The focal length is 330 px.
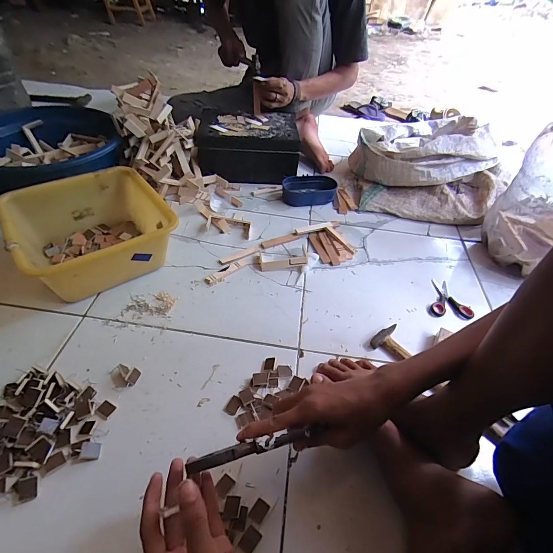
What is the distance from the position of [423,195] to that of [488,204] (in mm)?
161

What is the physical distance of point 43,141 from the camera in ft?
2.96

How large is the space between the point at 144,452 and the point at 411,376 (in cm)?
37.0

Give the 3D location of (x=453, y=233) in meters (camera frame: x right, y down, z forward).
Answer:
(0.470, -0.114, 0.887)

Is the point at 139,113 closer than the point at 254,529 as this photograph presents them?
No

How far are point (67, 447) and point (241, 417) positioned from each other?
23.7 cm

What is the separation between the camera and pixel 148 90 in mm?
806

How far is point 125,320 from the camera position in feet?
2.00

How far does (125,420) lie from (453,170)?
0.96m

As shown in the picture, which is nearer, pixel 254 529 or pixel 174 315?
pixel 254 529

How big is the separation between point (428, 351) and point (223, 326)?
35.6 cm

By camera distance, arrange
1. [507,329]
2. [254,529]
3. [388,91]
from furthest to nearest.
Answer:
[388,91]
[254,529]
[507,329]

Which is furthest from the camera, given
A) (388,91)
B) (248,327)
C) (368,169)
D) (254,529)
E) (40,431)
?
(388,91)

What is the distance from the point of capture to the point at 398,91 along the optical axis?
188.9cm

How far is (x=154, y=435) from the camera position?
18.87 inches

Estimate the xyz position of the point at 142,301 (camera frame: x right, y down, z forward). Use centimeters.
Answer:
(-25.7, 4.8, 64.3)

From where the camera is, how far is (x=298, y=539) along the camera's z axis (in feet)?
1.35

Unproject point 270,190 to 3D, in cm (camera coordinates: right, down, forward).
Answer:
(-1.8, -24.5, 94.7)

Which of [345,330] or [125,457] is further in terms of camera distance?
[345,330]

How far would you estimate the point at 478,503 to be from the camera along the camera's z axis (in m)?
0.39

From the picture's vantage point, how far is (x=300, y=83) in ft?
3.25

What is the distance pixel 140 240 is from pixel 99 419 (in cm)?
30.1

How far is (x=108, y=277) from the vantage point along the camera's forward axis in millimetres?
624
